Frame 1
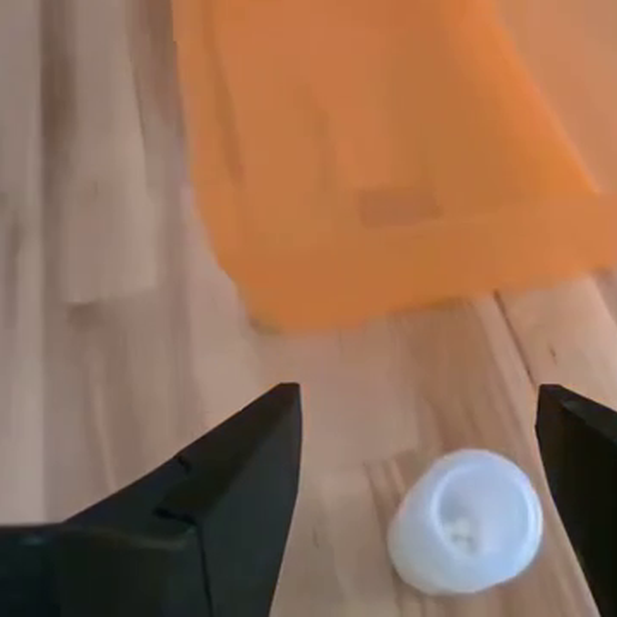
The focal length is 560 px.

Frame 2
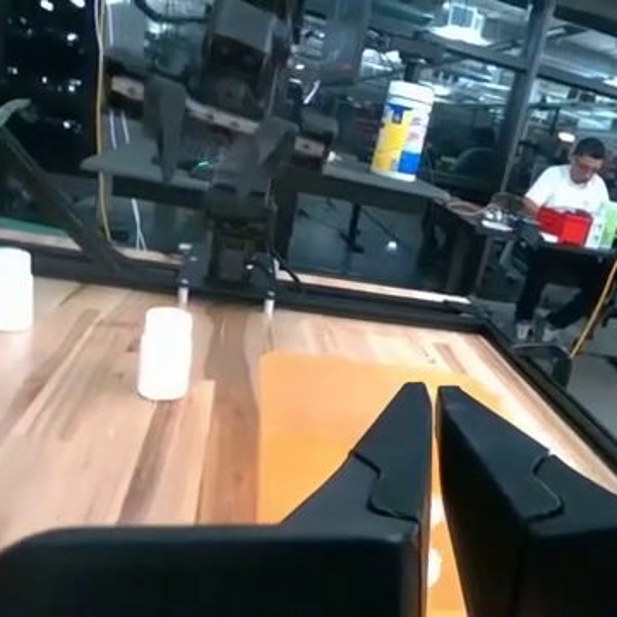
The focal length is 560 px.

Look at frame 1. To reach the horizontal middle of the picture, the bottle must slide left.
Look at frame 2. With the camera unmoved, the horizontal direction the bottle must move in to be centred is right.
